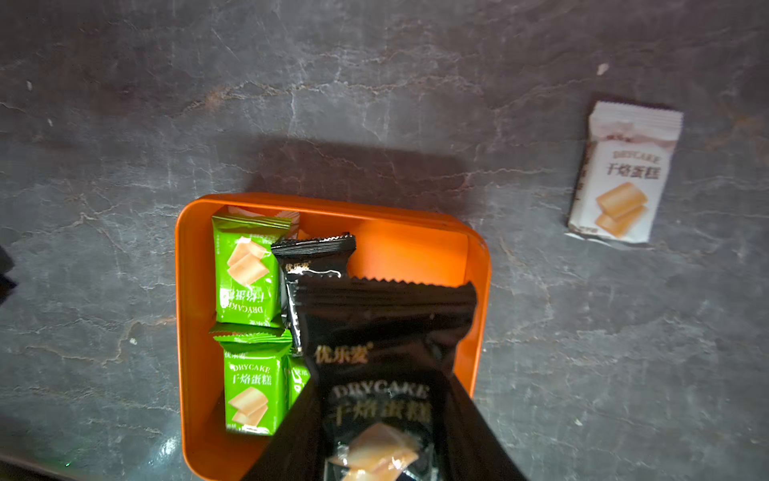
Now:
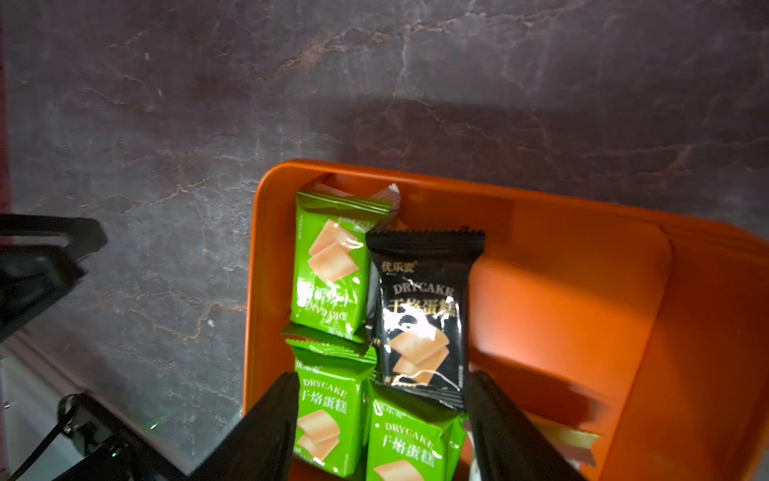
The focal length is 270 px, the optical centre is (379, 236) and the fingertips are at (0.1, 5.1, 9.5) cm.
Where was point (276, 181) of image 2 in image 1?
[193, 213]
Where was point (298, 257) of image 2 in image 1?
[218, 269]
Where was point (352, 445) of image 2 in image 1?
[279, 408]
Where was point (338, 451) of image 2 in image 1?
[267, 416]
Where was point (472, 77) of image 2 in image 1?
[343, 126]
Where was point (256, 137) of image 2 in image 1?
[167, 167]
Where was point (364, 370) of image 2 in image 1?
[283, 348]
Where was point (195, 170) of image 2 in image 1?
[101, 198]
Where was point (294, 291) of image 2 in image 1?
[217, 297]
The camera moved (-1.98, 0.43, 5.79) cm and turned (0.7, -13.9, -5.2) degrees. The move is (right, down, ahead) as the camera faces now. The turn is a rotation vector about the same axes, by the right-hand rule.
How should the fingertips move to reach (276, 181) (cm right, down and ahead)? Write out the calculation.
Match in image 1: (193, 213)
Lens distortion: small, but non-square pixels can throw off triangulation
Estimated depth ≈ 12.9 cm
Right of the camera ≈ -4.9 cm
Down from the camera ≈ -2.4 cm
From the fingertips = (right, down, depth) − fingertips = (-4.9, -2.4, 12.9) − (0.1, 5.1, 9.5) = (-5.0, -7.5, 3.4) cm
Would the fingertips close on that exact spot? no
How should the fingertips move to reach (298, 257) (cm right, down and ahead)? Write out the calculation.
Match in image 1: (218, 269)
Lens distortion: small
Without the rotation = (218, 269) rotated by (-0.7, 13.9, 5.2) degrees = (295, 258)
Shift in x = 295 − 298 = -3 px, too small to triangulate
Estimated depth ≈ 15.1 cm
Right of the camera = (x − centre x) × depth / focal length = (298 − 379) × 15.1 / 270 = -4.5 cm
Down from the camera = (y − centre y) × depth / focal length = (257 − 236) × 15.1 / 270 = 1.2 cm
From the fingertips = (right, down, depth) − fingertips = (-4.5, 1.2, 15.1) − (0.1, 5.1, 9.5) = (-4.6, -3.9, 5.6) cm
Would the fingertips close on that exact spot? no
